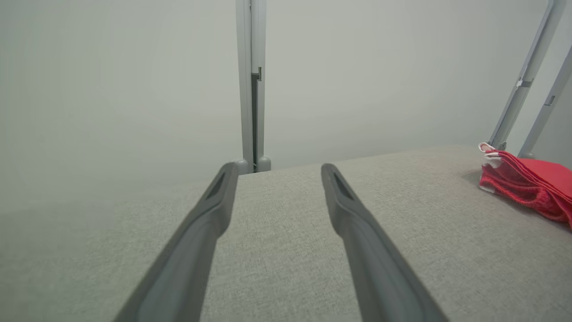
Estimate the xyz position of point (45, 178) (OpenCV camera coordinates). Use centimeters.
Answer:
(-59.8, 5.7, 51.7)

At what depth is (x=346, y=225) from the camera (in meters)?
0.078

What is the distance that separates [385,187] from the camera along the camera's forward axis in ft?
1.085

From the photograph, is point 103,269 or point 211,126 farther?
point 211,126

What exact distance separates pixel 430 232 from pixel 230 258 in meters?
0.222

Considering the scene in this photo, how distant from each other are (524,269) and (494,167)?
16.9 centimetres

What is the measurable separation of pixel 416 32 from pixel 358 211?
0.771 metres

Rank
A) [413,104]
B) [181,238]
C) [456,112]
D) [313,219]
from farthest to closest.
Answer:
1. [456,112]
2. [413,104]
3. [313,219]
4. [181,238]

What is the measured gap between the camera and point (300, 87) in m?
0.613

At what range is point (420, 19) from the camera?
620 millimetres

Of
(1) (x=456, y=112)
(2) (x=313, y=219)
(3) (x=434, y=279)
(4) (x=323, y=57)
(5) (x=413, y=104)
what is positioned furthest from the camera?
(1) (x=456, y=112)

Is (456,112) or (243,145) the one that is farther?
(456,112)

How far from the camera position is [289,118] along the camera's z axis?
645mm

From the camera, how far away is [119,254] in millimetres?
212

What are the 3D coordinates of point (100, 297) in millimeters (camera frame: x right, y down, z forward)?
(-153, 118, 173)

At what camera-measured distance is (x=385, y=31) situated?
1.996 feet

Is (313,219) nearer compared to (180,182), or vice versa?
(313,219)

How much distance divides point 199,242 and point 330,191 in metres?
0.053

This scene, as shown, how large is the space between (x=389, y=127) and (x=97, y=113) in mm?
848

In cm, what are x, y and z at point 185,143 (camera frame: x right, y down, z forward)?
(-26.6, -3.3, 58.6)

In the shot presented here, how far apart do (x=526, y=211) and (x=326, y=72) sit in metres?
0.503

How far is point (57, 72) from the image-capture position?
1.432 feet

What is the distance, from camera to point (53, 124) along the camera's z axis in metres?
0.475
